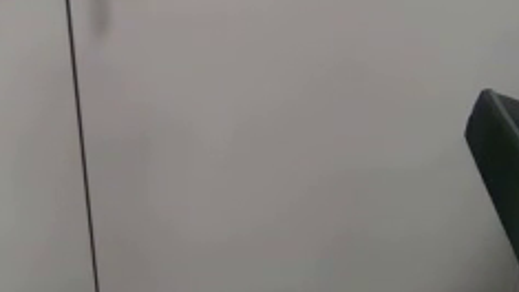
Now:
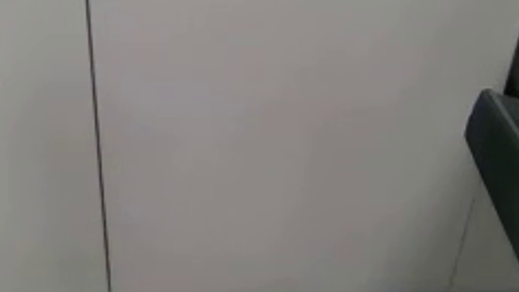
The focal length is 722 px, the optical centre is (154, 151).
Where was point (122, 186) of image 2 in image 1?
[118, 261]
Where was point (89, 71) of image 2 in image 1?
[77, 137]
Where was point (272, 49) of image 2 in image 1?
[294, 110]
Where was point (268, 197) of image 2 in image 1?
[286, 270]
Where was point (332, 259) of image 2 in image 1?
out of view
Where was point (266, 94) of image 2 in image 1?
[285, 159]
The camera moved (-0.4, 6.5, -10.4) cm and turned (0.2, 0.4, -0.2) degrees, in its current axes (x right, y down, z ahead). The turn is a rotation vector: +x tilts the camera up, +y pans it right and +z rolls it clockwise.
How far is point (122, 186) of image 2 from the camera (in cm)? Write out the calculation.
In image 1: (118, 261)
Lens distortion: small
Corrected for the turn = (118, 261) rotated by (-0.2, -0.4, 0.2) degrees = (113, 263)
Disparity in y = 263 − 186 = 77 px
Pixels from centre = 263 − 151 = 112 px
Depth = (focal length × move down − pixels from centre × move ahead) ÷ disparity = (722 × 6.5 − 112 × (-10.4)) ÷ 77 = (4693 − (-1164.8)) ÷ 77 = 5857.8 ÷ 77 = 76.1 cm
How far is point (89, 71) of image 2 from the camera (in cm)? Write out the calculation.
In image 1: (77, 137)
Lens distortion: small
Corrected for the turn = (77, 137) rotated by (-0.2, -0.4, 0.2) degrees = (72, 139)
Disparity in y = 139 − 71 = 68 px
Pixels from centre = 139 − 151 = -12 px
Depth = (focal length × move down − pixels from centre × move ahead) ÷ disparity = (722 × 6.5 − (-12) × (-10.4)) ÷ 68 = (4693 − 124.8) ÷ 68 = 4568.2 ÷ 68 = 67.2 cm
